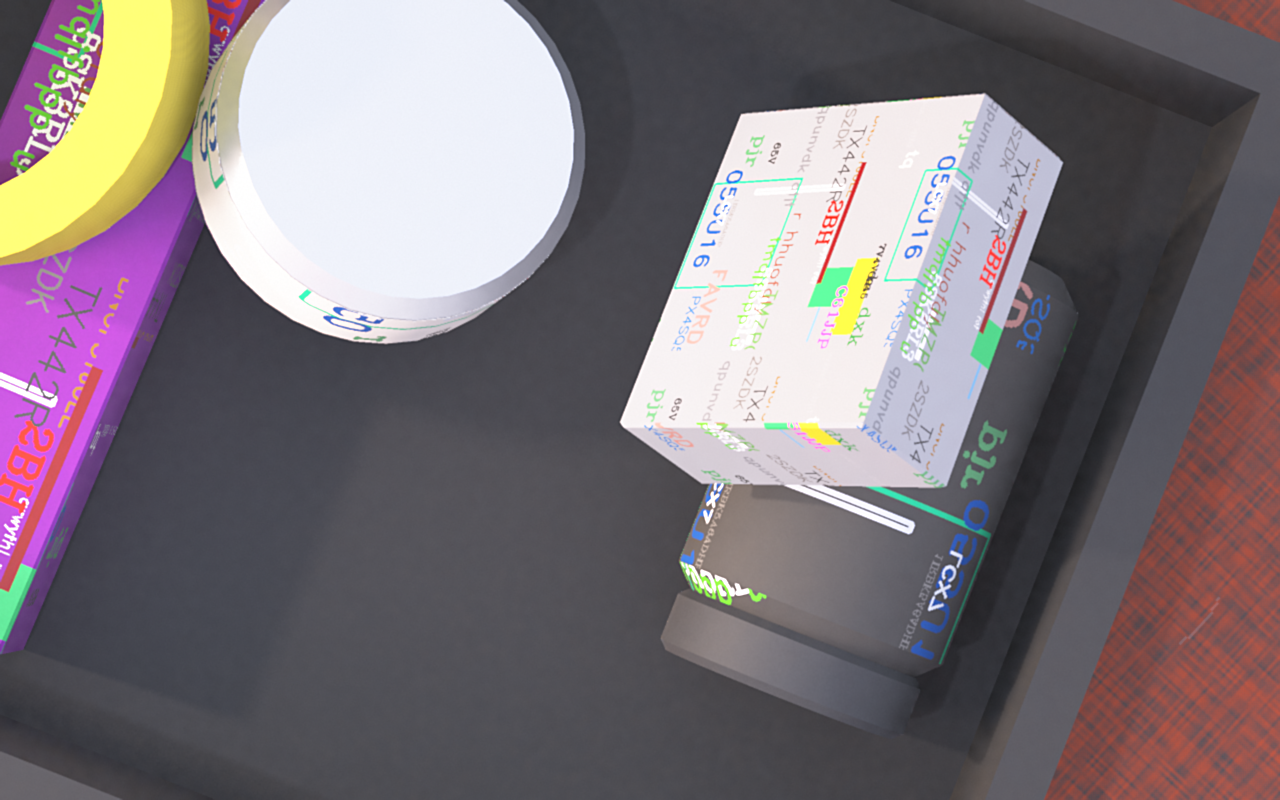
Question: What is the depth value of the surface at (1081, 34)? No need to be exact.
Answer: The camera is 0.87 meters from the surface at (1081, 34).

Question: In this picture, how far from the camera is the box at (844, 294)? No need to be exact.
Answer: Approximately 0.82 meters.

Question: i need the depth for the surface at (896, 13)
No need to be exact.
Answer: I'd say 0.93 meters.

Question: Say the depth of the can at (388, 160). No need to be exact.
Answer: Depth: 0.86 meters.

